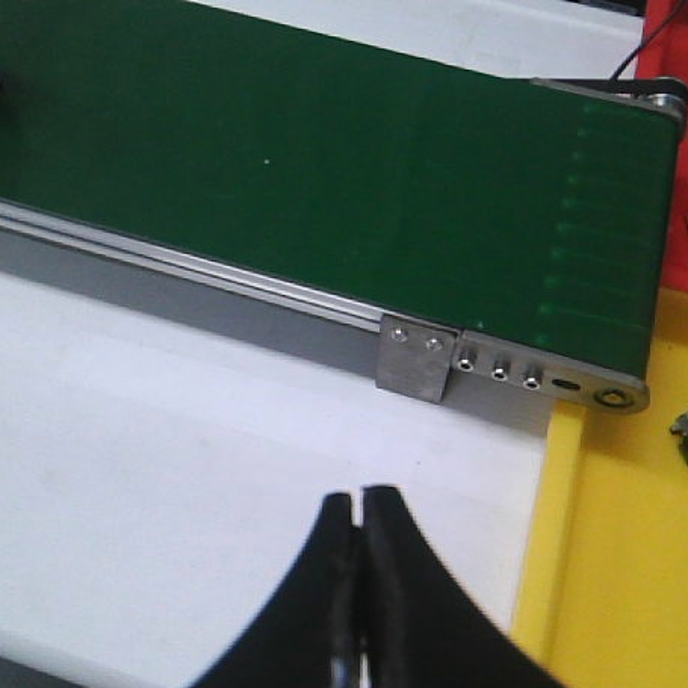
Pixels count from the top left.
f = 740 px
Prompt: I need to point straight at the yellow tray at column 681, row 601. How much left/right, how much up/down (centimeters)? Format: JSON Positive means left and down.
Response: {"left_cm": -13.7, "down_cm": 14.8}

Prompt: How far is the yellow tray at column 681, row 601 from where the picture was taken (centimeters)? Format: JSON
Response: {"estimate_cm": 32.6}

